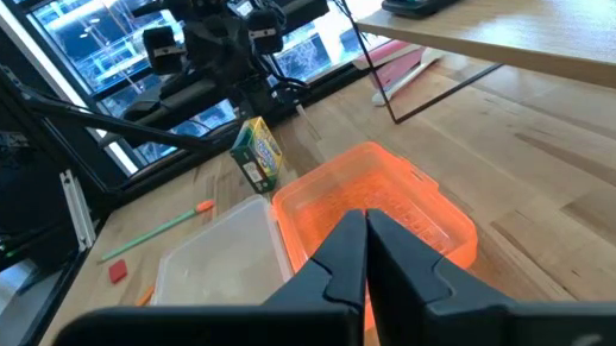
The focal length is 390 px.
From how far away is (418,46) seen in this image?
67.9 cm

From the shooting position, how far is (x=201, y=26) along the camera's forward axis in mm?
527

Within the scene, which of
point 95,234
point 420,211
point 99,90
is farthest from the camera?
point 99,90

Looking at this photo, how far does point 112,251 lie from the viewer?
1.986 ft

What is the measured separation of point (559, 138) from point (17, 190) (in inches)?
32.29

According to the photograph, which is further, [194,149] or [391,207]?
[194,149]

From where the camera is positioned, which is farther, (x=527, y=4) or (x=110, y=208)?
(x=110, y=208)

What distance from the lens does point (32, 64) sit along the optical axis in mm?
2013

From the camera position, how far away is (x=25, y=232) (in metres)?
0.713

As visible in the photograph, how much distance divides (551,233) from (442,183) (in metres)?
0.118

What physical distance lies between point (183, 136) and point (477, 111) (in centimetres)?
51.5

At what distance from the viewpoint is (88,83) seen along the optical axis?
2.348 m

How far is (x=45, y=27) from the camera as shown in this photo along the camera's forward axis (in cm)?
218.3

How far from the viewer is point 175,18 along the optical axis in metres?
0.570

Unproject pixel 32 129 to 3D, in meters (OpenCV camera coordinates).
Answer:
(-0.451, -0.073, 0.655)

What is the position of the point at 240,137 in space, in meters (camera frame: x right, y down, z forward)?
(-0.089, -0.048, 0.523)

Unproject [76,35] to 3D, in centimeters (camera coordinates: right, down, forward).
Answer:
(-131.7, -78.9, 224.1)

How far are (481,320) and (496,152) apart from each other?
377 millimetres

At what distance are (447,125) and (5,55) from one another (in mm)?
2238

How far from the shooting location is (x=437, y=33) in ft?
0.931

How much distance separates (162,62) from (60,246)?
431mm

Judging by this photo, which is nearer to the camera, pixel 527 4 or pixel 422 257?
pixel 422 257

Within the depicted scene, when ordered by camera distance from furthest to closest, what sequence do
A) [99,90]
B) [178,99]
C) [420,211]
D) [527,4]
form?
[99,90]
[178,99]
[420,211]
[527,4]
